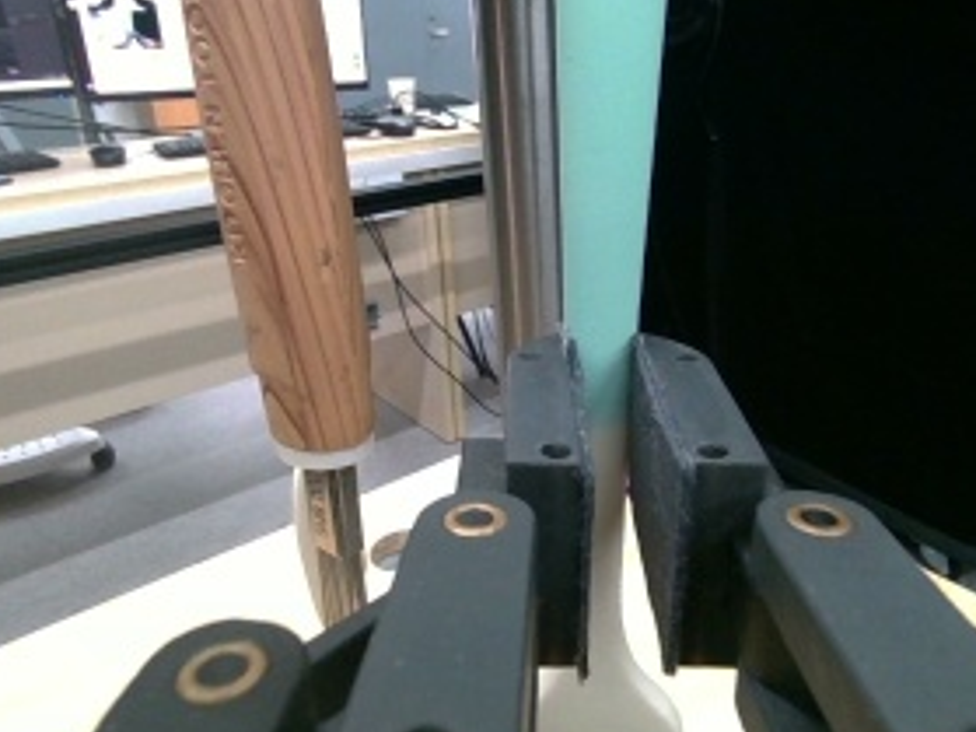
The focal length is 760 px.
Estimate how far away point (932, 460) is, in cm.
117.1
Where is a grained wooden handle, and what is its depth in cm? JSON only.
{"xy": [281, 201], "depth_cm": 10.8}
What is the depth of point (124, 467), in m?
1.824
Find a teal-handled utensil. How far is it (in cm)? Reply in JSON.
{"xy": [606, 148], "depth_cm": 9.4}
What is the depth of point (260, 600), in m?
0.505
